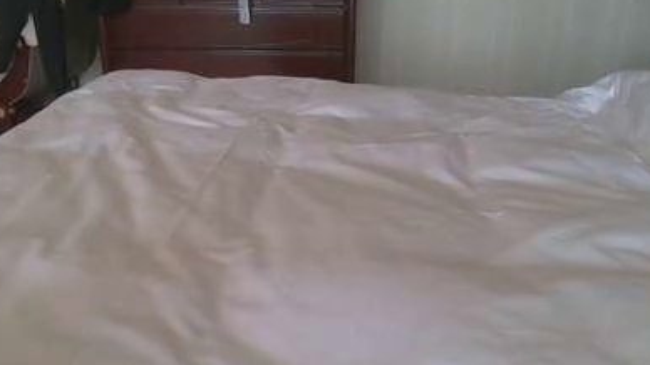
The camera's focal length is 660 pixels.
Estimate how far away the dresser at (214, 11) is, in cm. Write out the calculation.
Real size ≈ 100.0 cm
Opposite edges: (132, 8), (356, 17)
Apparent size = sqrt((356 - 132)^2 + (17 - 8)^2) = 224 px
Depth = focal length * real size / apparent size = 660 * 100.0 / 224 = 294.6 cm
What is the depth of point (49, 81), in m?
2.748
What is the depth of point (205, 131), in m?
1.118
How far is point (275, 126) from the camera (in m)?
1.161
